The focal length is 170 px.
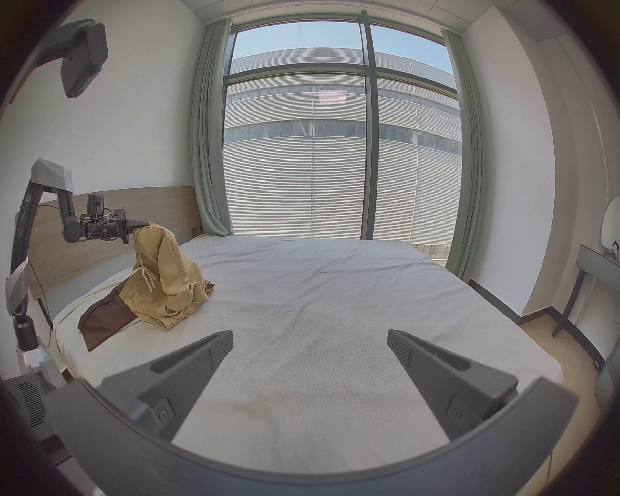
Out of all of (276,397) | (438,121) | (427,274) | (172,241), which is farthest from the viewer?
(438,121)

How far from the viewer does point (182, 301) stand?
1.477ft

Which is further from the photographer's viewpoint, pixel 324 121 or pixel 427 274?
pixel 324 121

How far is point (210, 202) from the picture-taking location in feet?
4.445

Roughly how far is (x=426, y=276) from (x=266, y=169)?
58.02 inches

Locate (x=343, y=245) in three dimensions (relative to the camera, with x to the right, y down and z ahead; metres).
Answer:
(0.253, -0.019, 1.241)

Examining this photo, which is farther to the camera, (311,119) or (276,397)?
(311,119)

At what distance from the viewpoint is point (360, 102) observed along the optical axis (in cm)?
121.0

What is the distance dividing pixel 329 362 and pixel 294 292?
32.2 centimetres

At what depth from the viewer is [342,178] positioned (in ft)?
4.693

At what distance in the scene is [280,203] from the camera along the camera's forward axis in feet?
4.943

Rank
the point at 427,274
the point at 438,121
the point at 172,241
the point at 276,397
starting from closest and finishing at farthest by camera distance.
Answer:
the point at 276,397 → the point at 172,241 → the point at 427,274 → the point at 438,121

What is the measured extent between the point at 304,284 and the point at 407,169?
135.4 cm

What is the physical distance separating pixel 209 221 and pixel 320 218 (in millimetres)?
1025

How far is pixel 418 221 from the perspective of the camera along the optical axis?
4.541ft

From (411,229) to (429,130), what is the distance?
961mm

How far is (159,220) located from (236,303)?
1.057m

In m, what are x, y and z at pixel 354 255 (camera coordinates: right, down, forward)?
(0.284, 0.046, 1.041)

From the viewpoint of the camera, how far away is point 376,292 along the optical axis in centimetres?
63.3

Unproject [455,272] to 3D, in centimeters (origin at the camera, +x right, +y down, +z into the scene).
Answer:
(143.0, 24.0, 130.2)

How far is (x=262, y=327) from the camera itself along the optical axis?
1.483 ft

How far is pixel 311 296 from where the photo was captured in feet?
2.000

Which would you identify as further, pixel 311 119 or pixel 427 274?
pixel 311 119
